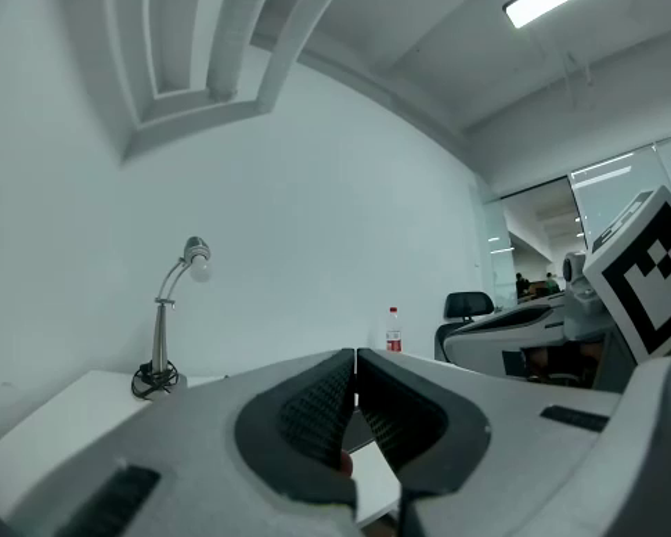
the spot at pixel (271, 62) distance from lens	58 cm
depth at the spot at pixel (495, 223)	196 cm
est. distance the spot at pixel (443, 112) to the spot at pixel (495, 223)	161 cm
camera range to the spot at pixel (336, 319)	89 cm
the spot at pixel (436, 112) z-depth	198 cm
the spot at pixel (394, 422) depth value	7 cm
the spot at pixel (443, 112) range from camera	208 cm
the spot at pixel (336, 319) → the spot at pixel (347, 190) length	62 cm
